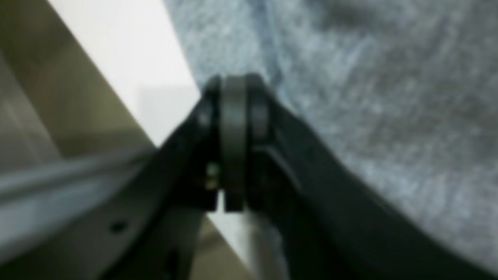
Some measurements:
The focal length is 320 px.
(1) What's the camera depth reading for the t-shirt at [422, 81]?
a) 9.9cm
b) 17.8cm
c) 5.5cm
Solution: a
(2) From the camera, how far is the spot at [372, 138]?
a) 6.1cm
b) 11.1cm
c) 3.3cm
Solution: b
(3) Which object has the greater depth, the spot at [134, 91] or the spot at [340, 89]?
a) the spot at [134, 91]
b) the spot at [340, 89]
Solution: a
